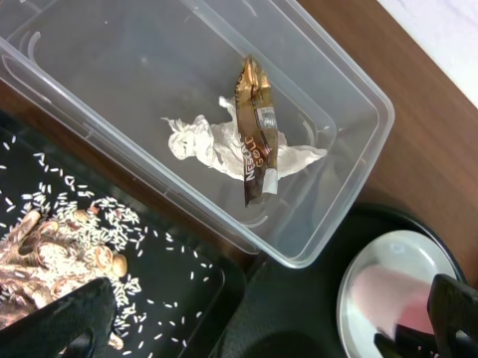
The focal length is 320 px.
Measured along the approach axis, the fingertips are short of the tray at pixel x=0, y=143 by 0.179 metres.
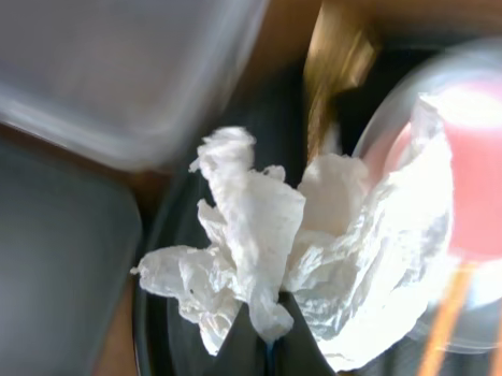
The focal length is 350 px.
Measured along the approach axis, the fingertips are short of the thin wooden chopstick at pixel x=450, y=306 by 0.105 metres.
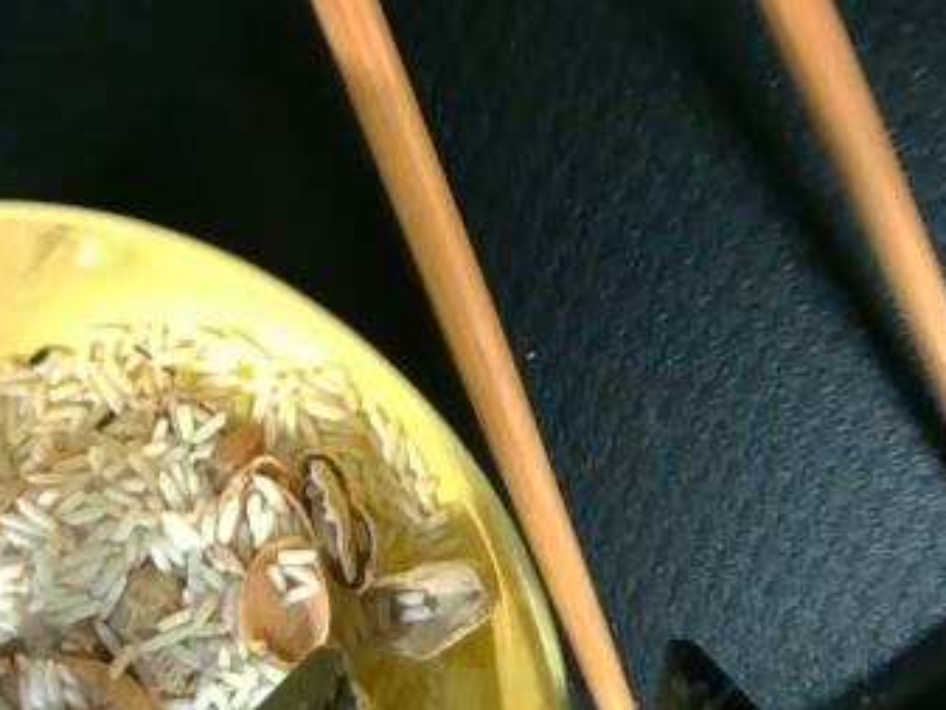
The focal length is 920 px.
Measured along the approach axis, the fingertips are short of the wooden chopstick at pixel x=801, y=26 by 0.069 metres.
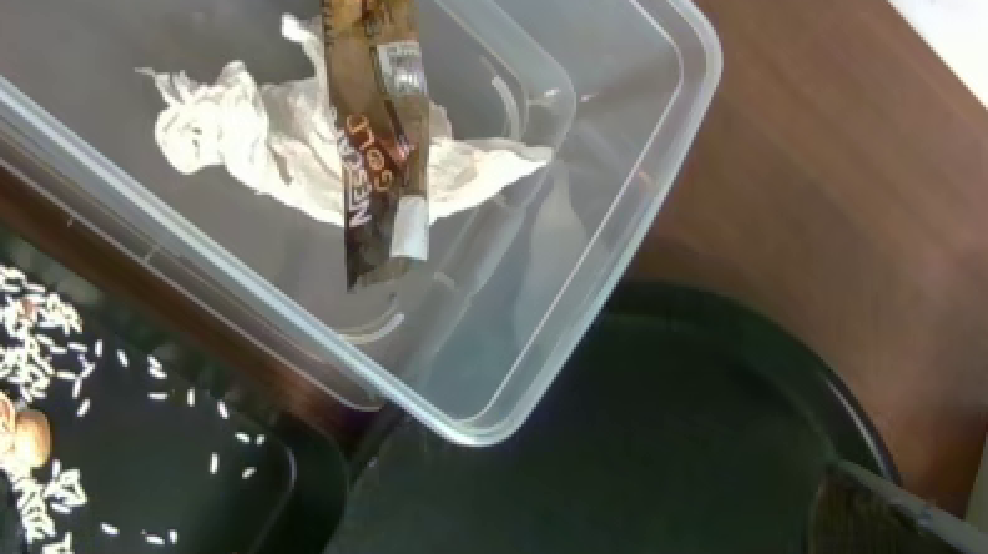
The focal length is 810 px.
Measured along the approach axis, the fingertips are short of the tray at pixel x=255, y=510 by 0.164 metres.
